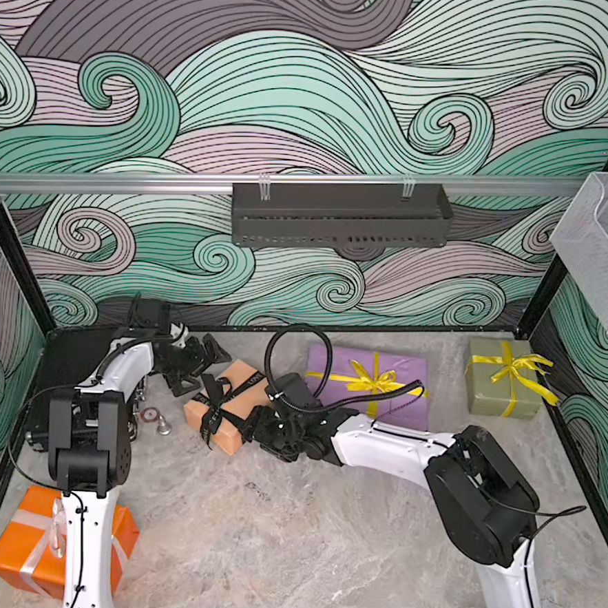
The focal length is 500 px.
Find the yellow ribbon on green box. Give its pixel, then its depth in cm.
(516, 369), 106.2 cm
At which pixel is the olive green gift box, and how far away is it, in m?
(502, 376), 1.054 m
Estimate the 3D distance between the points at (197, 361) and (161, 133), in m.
0.426
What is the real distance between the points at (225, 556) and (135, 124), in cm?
78.6
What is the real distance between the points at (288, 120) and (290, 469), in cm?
65.3
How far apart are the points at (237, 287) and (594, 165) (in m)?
0.762
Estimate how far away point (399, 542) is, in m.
0.900
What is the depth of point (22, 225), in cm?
105.8
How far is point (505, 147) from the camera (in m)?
0.936
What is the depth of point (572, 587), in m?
0.843
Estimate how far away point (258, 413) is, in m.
0.881
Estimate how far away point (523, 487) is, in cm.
55.8
